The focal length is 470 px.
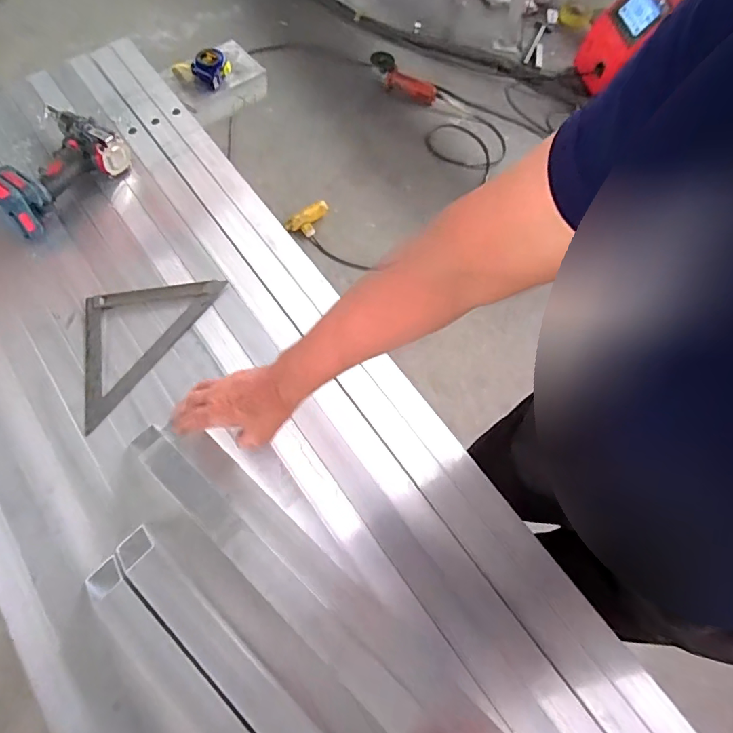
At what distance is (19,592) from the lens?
492mm

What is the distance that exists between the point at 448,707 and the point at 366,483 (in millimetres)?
248

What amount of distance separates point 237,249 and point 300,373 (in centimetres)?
35.6

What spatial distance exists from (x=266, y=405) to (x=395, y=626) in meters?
0.290

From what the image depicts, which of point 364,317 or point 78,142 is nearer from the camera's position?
point 364,317

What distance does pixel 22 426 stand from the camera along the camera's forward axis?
561mm

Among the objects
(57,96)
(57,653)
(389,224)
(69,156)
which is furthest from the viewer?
(389,224)

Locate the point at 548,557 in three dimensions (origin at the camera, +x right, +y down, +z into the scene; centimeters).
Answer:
(22.1, 23.8, 59.6)

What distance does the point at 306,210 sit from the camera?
1.524 m

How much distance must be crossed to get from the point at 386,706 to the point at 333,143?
66.03 inches

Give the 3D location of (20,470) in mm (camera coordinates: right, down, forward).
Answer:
(-439, 132, 540)

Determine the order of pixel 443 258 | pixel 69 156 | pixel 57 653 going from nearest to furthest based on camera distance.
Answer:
pixel 443 258
pixel 57 653
pixel 69 156

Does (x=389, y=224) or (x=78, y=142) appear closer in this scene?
(x=78, y=142)

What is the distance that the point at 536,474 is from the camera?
629mm

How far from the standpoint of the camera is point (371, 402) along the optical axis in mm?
640

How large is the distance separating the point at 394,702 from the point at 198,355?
18.83 inches

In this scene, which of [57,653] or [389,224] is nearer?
[57,653]

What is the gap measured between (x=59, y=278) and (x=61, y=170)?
181 millimetres

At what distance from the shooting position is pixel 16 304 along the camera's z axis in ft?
2.075

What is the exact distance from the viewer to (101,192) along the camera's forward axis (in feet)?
2.368

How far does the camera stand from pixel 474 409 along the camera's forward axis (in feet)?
4.674

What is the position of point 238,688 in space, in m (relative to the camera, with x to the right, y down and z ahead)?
(-0.133, 0.334, 0.457)

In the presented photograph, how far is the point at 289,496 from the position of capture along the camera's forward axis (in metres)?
0.571
